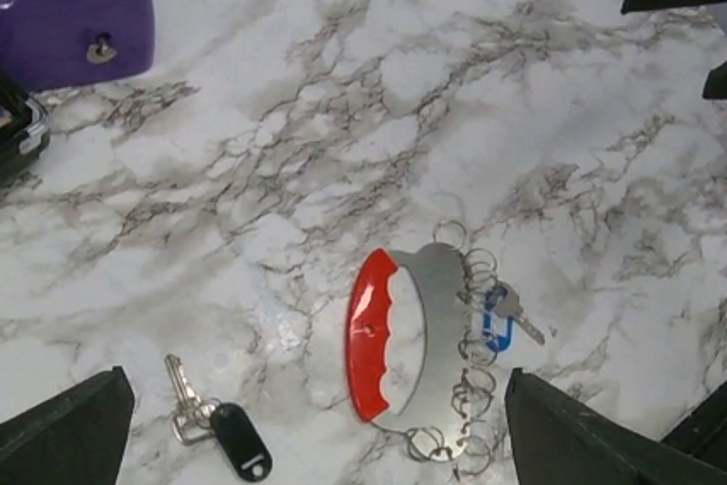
Where does the small silvery key at pixel 198,421 sit laterally compared with the fingertips?
[1] 8 centimetres right
[2] 8 centimetres left
[2] 8 centimetres left
Fingertips to the black key at pixel 240,441, what's the distance?
[1] 7 centimetres
[2] 13 centimetres
[3] 24 centimetres
[3] 24 centimetres
Lateral offset, tool tip to the silver key at pixel 508,307?
[1] 12 centimetres left
[2] 12 centimetres right
[2] 12 centimetres right
how far do I still have to push forward to be even with the silver key at pixel 508,307
[1] 15 centimetres
[2] 10 centimetres
[3] 22 centimetres
[3] 22 centimetres
how far is the small silvery key at pixel 198,421 in front of gripper along the direction its pointing
[1] 23 centimetres
[2] 3 centimetres
[3] 5 centimetres
[4] 11 centimetres
[4] 11 centimetres
